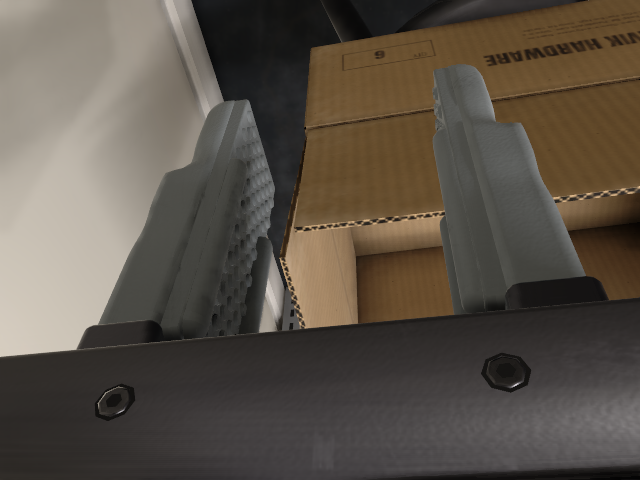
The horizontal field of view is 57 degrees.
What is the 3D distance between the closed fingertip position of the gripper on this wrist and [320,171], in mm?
198

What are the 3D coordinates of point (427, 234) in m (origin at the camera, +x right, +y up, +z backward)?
(0.115, 0.006, -0.636)

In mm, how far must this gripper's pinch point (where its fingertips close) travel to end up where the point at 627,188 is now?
191

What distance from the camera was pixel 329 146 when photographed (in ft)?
1.23

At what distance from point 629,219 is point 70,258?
553 millimetres

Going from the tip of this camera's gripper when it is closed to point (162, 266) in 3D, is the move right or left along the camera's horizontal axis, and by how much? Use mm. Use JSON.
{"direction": "left", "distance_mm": 34}

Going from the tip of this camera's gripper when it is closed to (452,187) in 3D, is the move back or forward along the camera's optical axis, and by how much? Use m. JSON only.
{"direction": "back", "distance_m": 0.048}

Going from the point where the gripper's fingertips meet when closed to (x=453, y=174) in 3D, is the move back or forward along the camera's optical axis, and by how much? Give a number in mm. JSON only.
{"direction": "back", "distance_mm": 45}

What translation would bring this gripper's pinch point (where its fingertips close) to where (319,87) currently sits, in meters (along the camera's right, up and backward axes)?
(-0.007, 0.088, -0.294)

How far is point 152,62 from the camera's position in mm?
775

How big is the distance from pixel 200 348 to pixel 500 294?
0.135 feet

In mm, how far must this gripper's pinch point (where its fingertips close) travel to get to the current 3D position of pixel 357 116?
259

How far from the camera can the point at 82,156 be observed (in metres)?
0.57

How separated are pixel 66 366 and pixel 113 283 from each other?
55.7 cm

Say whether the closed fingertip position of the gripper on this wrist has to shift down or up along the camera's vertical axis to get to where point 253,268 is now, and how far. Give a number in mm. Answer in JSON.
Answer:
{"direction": "down", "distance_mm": 33}

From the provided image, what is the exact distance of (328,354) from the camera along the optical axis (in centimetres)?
6.7

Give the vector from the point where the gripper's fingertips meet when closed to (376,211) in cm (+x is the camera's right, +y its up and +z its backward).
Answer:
(2.2, -1.3, -15.1)

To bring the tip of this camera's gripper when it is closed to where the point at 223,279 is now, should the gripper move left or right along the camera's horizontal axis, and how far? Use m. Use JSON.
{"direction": "left", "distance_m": 0.025}

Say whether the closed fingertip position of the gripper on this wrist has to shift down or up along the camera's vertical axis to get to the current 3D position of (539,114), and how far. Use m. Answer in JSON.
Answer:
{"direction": "up", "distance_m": 0.049}

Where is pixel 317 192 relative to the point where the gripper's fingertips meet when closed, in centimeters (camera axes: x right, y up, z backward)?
(-0.8, -0.1, -17.7)
